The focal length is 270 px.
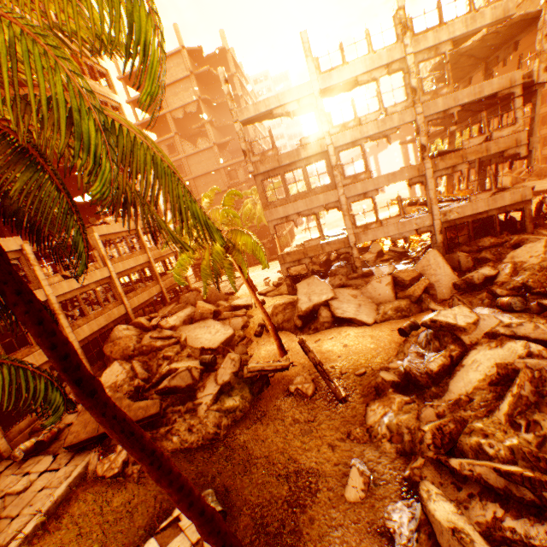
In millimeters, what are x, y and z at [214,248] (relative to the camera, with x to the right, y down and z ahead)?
(-2611, -1108, 12023)

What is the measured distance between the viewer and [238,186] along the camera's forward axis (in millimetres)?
40281

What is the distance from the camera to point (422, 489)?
5.50m

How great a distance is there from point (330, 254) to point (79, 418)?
19.9 meters

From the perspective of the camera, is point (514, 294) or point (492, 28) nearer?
point (514, 294)

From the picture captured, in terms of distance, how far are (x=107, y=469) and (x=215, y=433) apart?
147 inches

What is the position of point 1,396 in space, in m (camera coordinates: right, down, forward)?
(-3.14, 1.41, 3.15)

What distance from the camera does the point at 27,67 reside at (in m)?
2.23

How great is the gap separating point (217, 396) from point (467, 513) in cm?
934

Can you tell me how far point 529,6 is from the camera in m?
22.4

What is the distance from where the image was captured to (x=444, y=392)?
842 centimetres

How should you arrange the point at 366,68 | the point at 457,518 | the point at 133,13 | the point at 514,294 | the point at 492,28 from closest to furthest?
the point at 133,13, the point at 457,518, the point at 514,294, the point at 366,68, the point at 492,28

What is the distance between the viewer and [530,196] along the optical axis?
15.5m

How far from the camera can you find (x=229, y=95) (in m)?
16.3

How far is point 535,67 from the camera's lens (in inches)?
562

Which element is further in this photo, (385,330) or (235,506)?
(385,330)

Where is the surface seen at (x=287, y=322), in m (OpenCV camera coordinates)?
(0.90, 3.12, 17.39)

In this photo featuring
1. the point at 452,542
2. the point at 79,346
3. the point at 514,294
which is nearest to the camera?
the point at 452,542

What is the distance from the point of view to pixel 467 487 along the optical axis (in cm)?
552

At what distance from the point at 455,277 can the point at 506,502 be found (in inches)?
461

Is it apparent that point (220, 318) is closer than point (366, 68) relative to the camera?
No

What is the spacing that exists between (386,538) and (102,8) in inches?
381

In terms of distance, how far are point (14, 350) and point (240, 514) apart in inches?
681
